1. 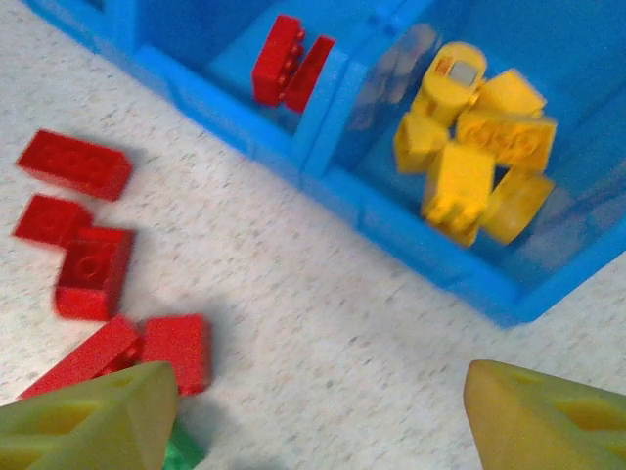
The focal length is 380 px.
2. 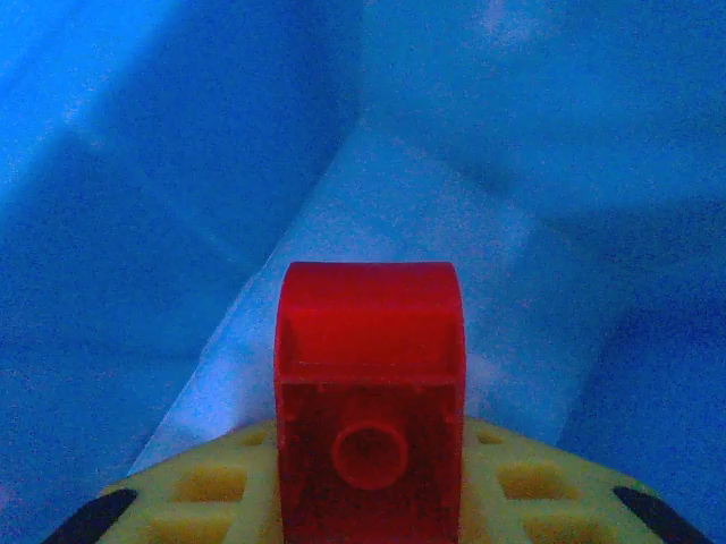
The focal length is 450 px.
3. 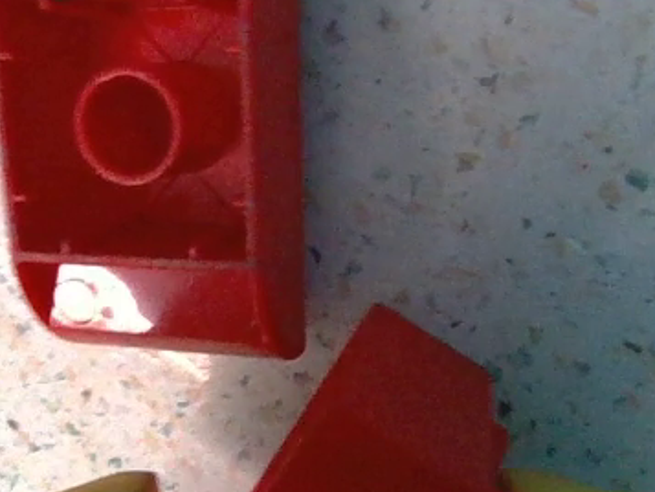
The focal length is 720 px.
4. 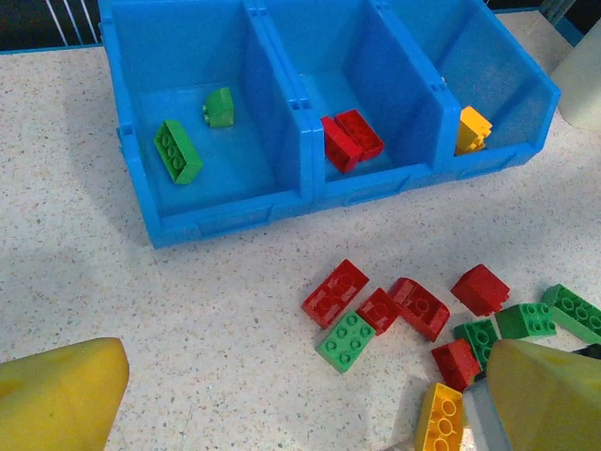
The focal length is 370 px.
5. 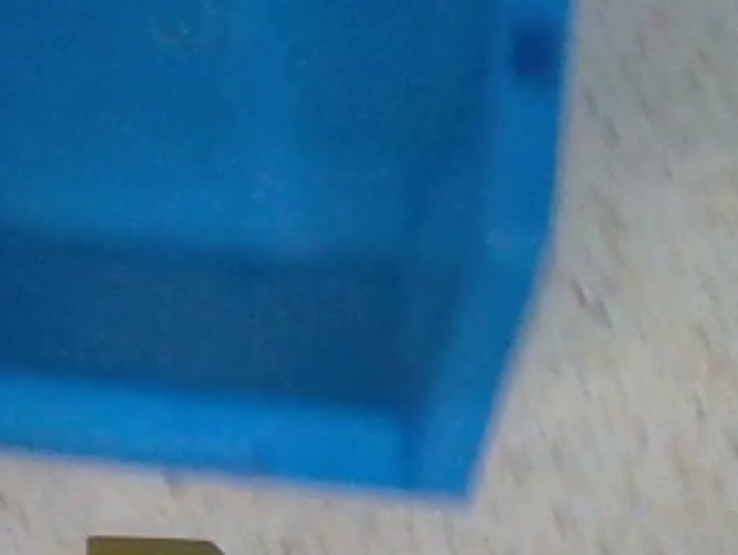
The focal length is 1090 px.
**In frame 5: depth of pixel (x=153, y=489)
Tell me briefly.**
About 10.2 inches from the camera.

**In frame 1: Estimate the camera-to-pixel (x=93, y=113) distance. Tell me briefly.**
Pixel (x=93, y=113) sits about 11.7 inches away.

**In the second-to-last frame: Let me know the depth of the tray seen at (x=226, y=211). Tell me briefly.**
It's roughly 13.0 inches from the lens.

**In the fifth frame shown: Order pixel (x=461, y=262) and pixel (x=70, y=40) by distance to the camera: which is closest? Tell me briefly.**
Going with pixel (x=461, y=262).

